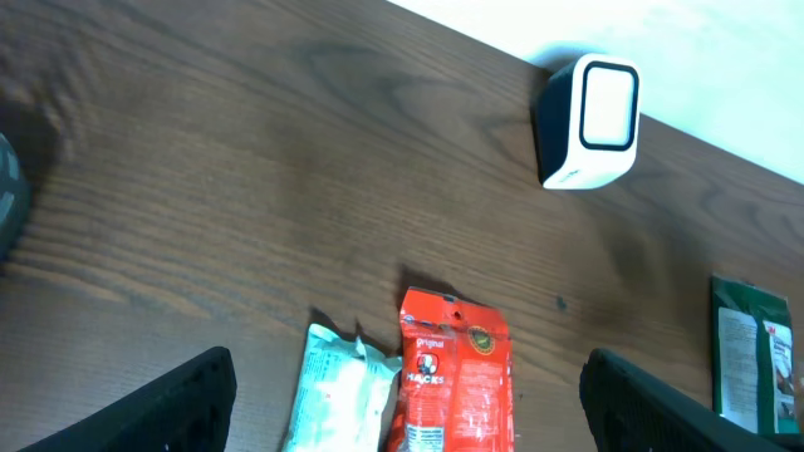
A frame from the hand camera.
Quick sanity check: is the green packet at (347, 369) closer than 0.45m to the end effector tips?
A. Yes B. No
A. Yes
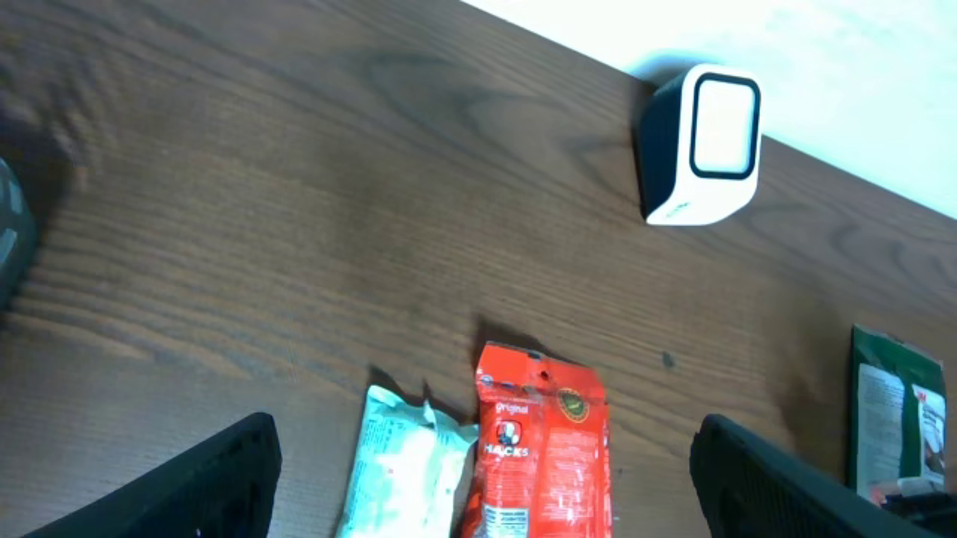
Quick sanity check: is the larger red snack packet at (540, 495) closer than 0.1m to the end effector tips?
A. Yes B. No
B. No
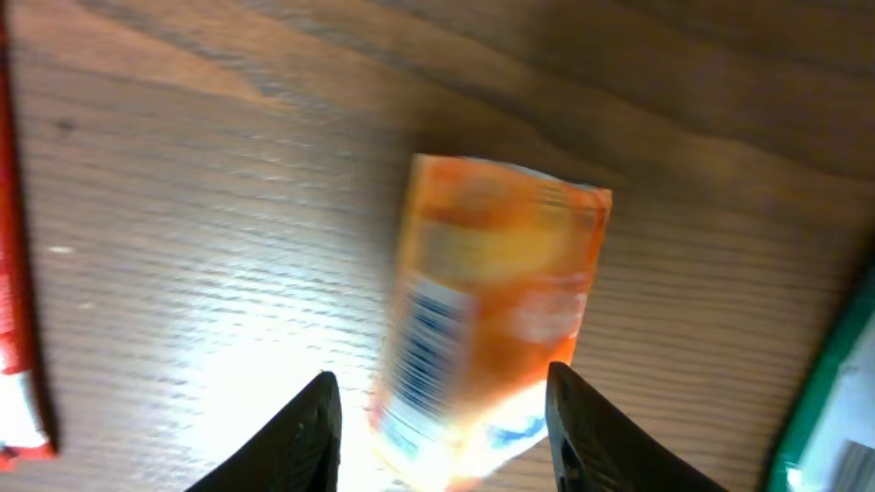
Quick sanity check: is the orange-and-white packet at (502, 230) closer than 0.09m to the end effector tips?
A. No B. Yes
B. Yes
